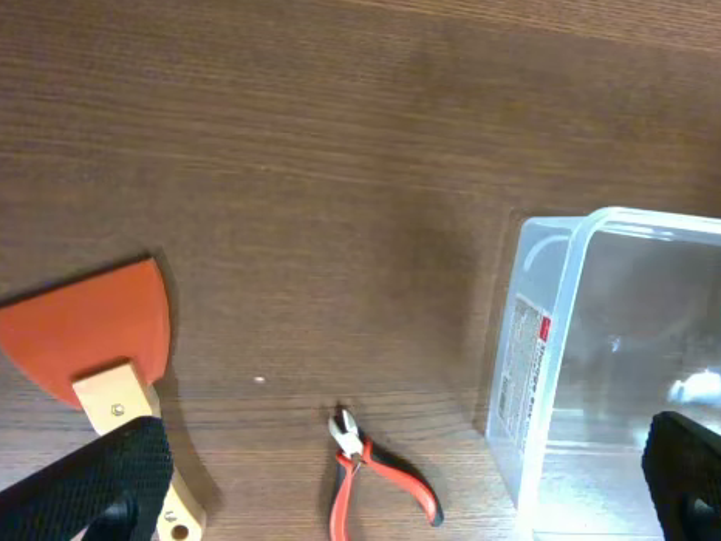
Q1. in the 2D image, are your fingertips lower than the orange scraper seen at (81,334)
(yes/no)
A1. Yes.

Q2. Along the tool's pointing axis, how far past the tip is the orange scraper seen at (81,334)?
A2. 0.172 metres from the fingertips.

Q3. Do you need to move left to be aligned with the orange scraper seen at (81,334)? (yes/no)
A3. Yes

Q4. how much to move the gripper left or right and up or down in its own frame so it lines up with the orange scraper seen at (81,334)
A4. Go 0.192 metres left and 0.093 metres down.

